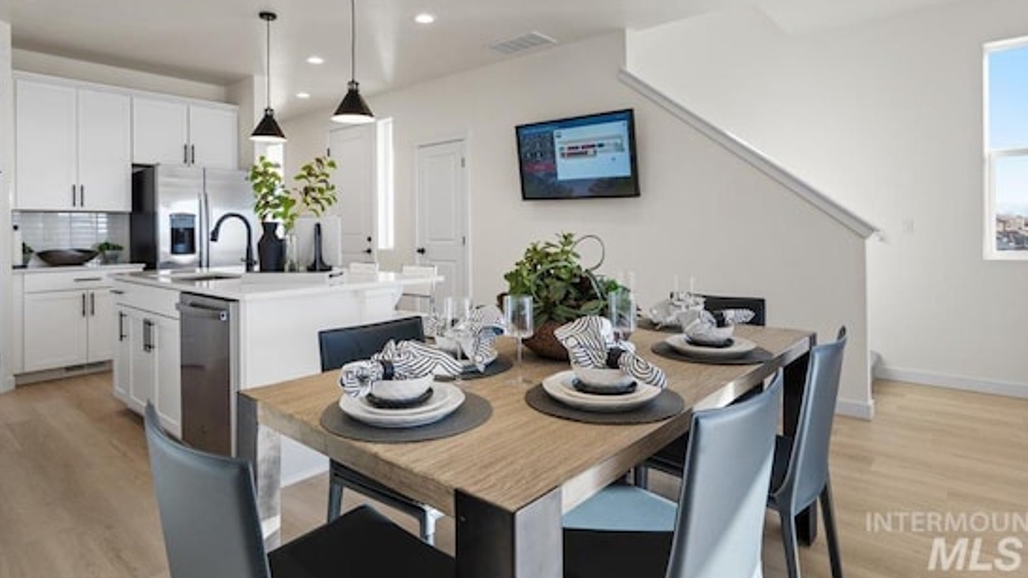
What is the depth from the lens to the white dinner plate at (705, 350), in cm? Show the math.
Edge pixels: (663, 343), (758, 349)
True span parallel to the image plane ≈ 28.8 cm
Span in the image = √((758 − 663)² + (349 − 343)²) = 95 px
Focal length ≈ 580 px
Depth = focal length × true span / span in the image = 580 × 28.8 / 95 = 175.8 cm
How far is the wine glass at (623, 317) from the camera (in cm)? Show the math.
Edge pixels: (620, 286), (623, 341)
True span parallel to the image plane ≈ 15.4 cm
Span in the image = √((623 − 620)² + (341 − 286)²) = 55 px
Depth = focal length × true span / span in the image = 580 × 15.4 / 55 = 162.4 cm
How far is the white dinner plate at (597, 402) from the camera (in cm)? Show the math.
Edge pixels: (542, 381), (653, 399)
True span parallel to the image plane ≈ 24.6 cm
Span in the image = √((653 − 542)² + (399 − 381)²) = 112 px
Depth = focal length × true span / span in the image = 580 × 24.6 / 112 = 127.4 cm
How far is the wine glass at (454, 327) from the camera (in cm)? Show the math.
Edge pixels: (459, 298), (459, 359)
True span parallel to the image plane ≈ 17.0 cm
Span in the image = 359 − 298 = 61 px
Depth = focal length × true span / span in the image = 580 × 17.0 / 61 = 161.6 cm
